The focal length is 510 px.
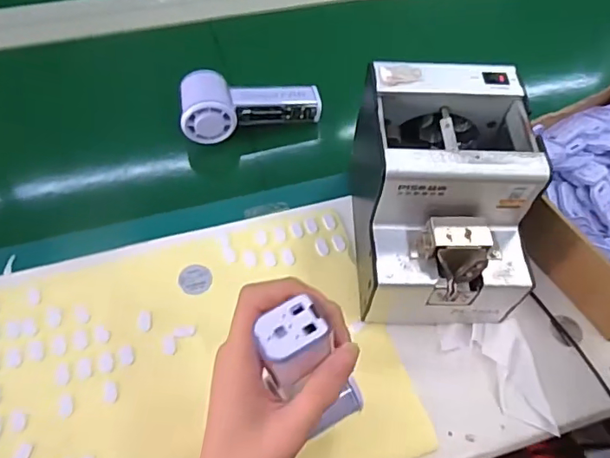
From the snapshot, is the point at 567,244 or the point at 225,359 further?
the point at 567,244

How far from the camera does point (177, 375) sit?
418 mm

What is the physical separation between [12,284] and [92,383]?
0.408 ft

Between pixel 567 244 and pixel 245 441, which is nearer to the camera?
pixel 245 441

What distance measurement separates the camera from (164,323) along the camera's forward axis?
44.1 cm

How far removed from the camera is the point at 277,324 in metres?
0.261

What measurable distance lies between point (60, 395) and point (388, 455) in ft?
0.865

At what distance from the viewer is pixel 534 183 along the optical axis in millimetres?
374

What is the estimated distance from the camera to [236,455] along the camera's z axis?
0.930ft

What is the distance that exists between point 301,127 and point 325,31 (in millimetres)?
236

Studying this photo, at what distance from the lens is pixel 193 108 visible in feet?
1.740

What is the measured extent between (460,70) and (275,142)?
23.6 centimetres

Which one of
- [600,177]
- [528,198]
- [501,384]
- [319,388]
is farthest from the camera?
[600,177]

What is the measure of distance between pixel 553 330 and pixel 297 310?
0.308m

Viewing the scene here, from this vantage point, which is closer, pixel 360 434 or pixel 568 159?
pixel 360 434

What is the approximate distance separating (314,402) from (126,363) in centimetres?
20.9

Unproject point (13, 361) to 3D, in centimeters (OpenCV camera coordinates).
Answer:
(-23.9, 10.8, 41.7)

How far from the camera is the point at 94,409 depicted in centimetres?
39.9

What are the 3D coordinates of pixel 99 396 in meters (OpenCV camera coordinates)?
(-0.163, 0.133, 0.404)

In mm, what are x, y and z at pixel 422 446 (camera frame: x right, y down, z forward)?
(93, 172, 404)

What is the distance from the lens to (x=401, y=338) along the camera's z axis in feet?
1.466

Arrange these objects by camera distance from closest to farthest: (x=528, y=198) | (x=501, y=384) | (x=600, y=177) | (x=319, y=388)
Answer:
1. (x=319, y=388)
2. (x=528, y=198)
3. (x=501, y=384)
4. (x=600, y=177)

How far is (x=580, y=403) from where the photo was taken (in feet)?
1.429
